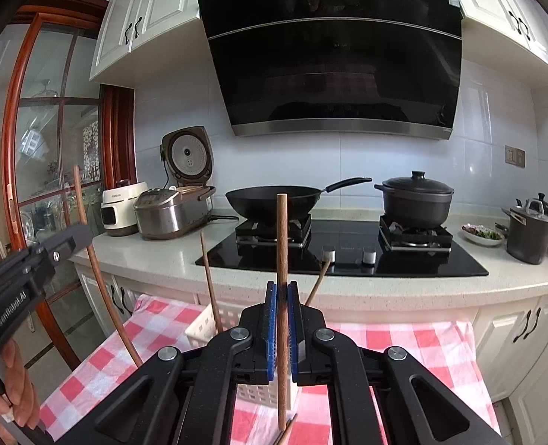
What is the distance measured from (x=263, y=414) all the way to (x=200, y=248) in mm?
546

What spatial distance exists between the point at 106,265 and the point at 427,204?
1019 millimetres

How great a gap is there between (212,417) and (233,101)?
0.939m

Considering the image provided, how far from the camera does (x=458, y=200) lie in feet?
2.679

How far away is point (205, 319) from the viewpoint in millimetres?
313

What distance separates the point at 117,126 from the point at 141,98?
229mm

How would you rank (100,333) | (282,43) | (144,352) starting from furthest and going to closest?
(100,333), (282,43), (144,352)

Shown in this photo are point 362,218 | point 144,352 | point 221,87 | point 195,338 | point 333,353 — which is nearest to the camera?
point 333,353

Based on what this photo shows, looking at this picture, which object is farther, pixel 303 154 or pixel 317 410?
pixel 303 154

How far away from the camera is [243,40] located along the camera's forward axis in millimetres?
612

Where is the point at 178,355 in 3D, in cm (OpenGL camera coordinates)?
(-3.3, -4.5, -6.4)

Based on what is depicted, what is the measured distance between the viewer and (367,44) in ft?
1.780

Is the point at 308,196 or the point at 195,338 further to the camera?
the point at 308,196

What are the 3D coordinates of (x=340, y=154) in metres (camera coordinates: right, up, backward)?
(0.280, 0.293, -0.920)

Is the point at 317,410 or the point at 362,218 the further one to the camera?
the point at 362,218

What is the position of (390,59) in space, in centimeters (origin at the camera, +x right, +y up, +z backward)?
(38.5, 55.9, -55.7)

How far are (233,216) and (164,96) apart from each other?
0.809 metres

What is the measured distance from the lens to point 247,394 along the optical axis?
27.8 cm

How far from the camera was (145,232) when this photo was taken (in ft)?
2.631

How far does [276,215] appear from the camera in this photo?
0.663 m

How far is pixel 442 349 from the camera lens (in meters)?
0.323

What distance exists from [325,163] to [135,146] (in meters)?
1.125

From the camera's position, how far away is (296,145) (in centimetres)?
95.6
